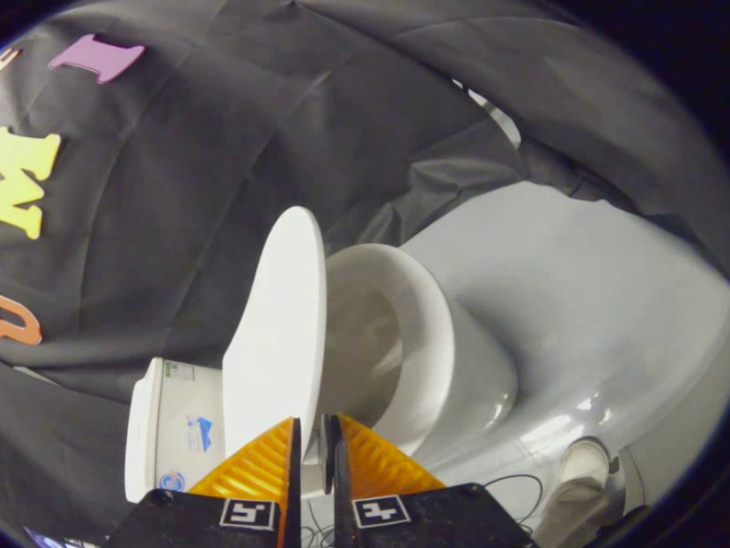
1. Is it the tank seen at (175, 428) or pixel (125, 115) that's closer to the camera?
The tank seen at (175, 428), by the look of it.
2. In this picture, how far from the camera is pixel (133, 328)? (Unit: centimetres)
About 90.1cm from the camera.
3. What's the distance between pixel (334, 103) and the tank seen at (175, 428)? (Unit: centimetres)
approx 97.6cm
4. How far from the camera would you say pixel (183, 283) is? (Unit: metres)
It's roughly 0.915m from the lens.
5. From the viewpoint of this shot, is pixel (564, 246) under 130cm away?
Yes.
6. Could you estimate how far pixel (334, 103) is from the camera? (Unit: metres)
It's roughly 0.709m from the lens.
